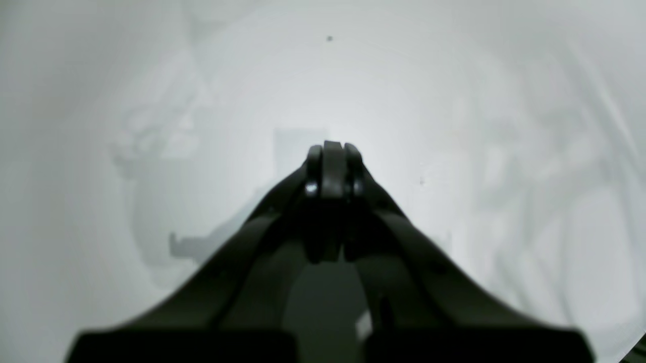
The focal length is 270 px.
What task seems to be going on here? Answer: No clear task is visible, as the gripper is just held over an empty surface.
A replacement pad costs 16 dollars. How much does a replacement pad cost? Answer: A replacement pad costs 16 dollars.
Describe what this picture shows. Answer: A dark gripper points out over a pale, shiny surface with faint reflections and a few tiny specks on it.
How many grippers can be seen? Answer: Just one
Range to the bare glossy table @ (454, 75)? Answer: 17.7 centimetres
